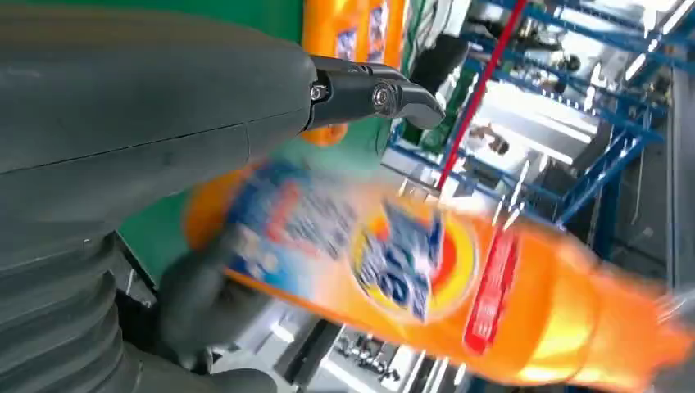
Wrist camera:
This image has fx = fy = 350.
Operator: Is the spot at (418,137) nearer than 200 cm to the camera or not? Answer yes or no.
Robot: no
